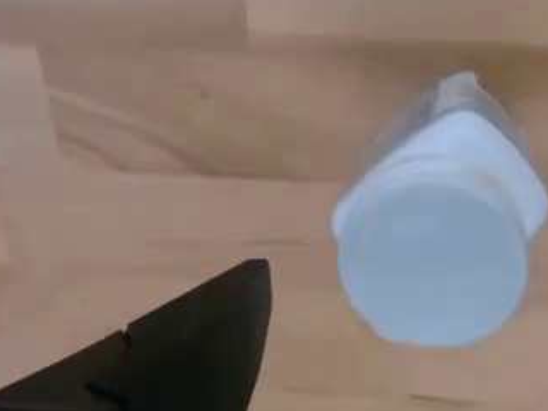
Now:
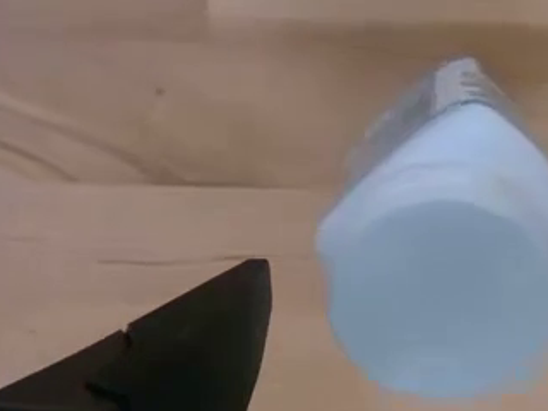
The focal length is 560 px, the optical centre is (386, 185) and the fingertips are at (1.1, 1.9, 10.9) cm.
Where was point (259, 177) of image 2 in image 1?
[288, 171]
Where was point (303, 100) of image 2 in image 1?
[328, 105]
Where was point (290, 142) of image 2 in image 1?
[315, 141]
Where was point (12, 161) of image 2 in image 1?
[77, 151]
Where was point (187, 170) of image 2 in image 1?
[225, 163]
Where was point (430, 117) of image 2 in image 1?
[428, 121]
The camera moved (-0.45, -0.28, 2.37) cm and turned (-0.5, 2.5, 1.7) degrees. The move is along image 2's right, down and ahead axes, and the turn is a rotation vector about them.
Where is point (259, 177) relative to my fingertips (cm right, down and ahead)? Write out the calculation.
Same point in image 1: (288, 171)
Lens distortion: small
With the camera's turn undone = (288, 171) rotated by (0.5, -2.5, -1.7) degrees = (262, 169)
Parallax in y = 169 - 177 = -8 px, too small to triangulate
Depth ~ 17.5 cm
Right of the camera = (x - centre x) * depth / focal length = (259 - 386) * 17.5 / 560 = -4.0 cm
Down from the camera = (y - centre y) * depth / focal length = (177 - 185) * 17.5 / 560 = -0.2 cm
From the fingertips = (right, down, depth) - fingertips = (-4.0, -0.2, 17.5) - (1.1, 1.9, 10.9) = (-5.1, -2.1, 6.6) cm
Between the fingers? no
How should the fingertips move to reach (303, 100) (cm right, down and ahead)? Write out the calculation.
Same point in image 1: (328, 105)
Lens distortion: small
With the camera's turn undone = (328, 105) rotated by (0.5, -2.5, -1.7) degrees = (301, 102)
Parallax in x = 301 - 303 = -2 px, too small to triangulate
Depth ~ 16.4 cm
Right of the camera = (x - centre x) * depth / focal length = (303 - 386) * 16.4 / 560 = -2.4 cm
Down from the camera = (y - centre y) * depth / focal length = (100 - 185) * 16.4 / 560 = -2.5 cm
From the fingertips = (right, down, depth) - fingertips = (-2.4, -2.5, 16.4) - (1.1, 1.9, 10.9) = (-3.5, -4.4, 5.5) cm
Between the fingers? no
